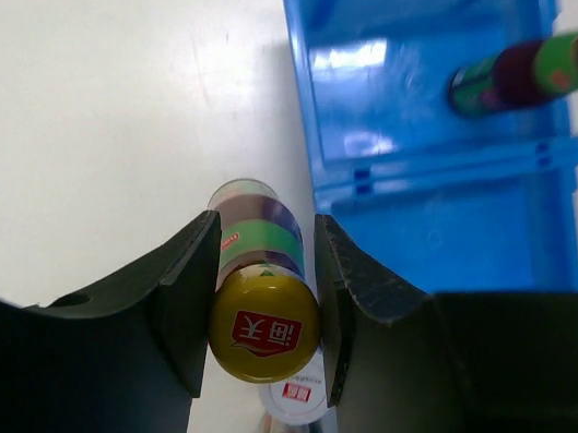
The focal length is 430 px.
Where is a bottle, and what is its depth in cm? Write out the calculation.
Pixel: (532, 73)
Endpoints: (540, 40), (555, 97)
Apparent size = √((555 - 540)² + (97 - 40)²) = 59 px
True size ≈ 4.0 cm
Distance = focal length · true size / apparent size = 430 · 4.0 / 59 = 29.2 cm
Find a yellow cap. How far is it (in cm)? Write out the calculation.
Pixel: (264, 313)
Endpoints: (264, 264), (264, 382)
Apparent size = 382 - 264 = 118 px
True size ≈ 3.5 cm
Distance = focal length · true size / apparent size = 430 · 3.5 / 118 = 12.8 cm
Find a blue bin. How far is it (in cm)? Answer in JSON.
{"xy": [457, 201], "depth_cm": 42.0}
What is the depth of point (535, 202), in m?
0.406
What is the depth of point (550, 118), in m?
0.373
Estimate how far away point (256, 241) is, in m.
0.159
